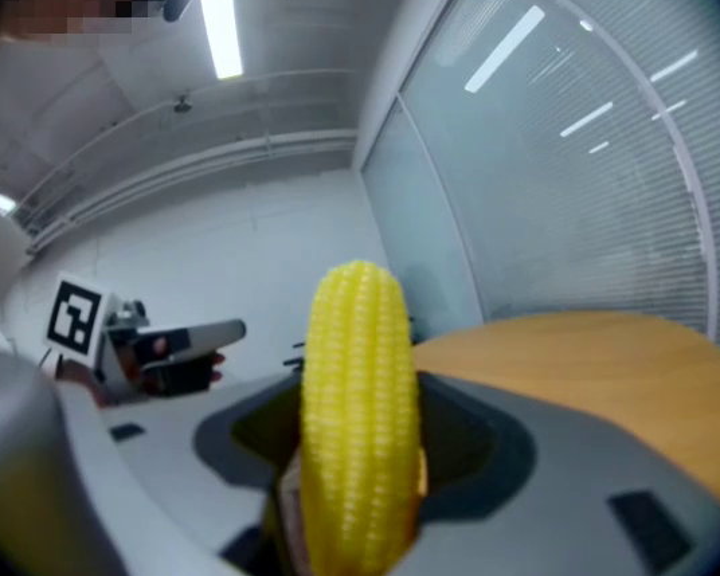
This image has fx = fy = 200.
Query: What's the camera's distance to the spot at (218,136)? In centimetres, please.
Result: 181.5 cm
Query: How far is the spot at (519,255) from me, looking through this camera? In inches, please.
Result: 31.1 in
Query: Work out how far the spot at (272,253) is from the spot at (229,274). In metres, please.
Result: 0.532 m
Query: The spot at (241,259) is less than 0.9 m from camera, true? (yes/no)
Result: no
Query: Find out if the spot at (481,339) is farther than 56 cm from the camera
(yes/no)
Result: yes
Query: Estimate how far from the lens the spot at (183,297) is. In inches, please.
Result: 72.2 in
